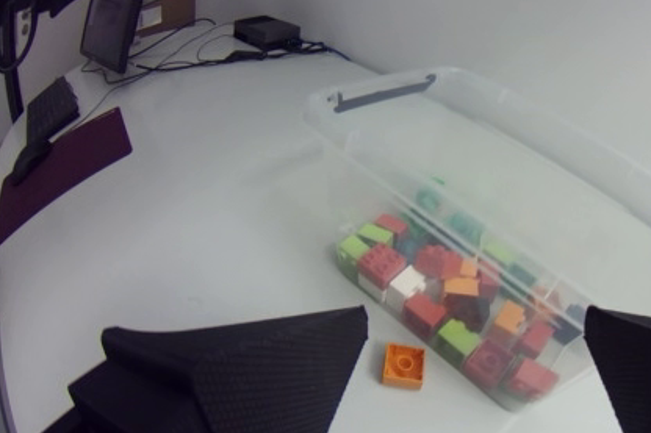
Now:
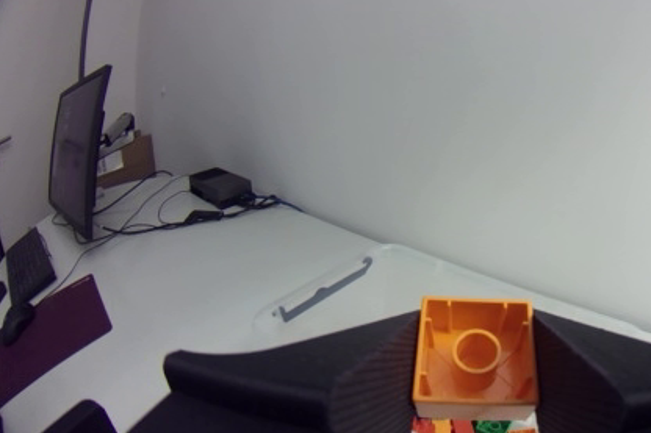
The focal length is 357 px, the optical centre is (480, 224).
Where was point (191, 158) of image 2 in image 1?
[237, 8]
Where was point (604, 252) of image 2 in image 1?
[650, 148]
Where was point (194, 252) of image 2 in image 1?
[231, 85]
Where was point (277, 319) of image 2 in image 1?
[331, 104]
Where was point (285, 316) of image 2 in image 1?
[339, 104]
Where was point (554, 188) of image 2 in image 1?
[616, 73]
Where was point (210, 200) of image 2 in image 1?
[254, 43]
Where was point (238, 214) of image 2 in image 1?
[282, 56]
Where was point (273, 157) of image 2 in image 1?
[327, 6]
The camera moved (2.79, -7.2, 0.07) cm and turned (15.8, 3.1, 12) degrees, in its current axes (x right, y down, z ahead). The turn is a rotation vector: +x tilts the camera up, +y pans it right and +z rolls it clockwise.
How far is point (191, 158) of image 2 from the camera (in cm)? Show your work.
Same point in image 1: (237, 8)
Lens distortion: too large to triangulate
Estimated depth ≈ 108.8 cm
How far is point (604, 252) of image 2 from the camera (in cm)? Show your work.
Same point in image 1: (650, 148)
Lens distortion: too large to triangulate
Estimated depth ≈ 56.4 cm
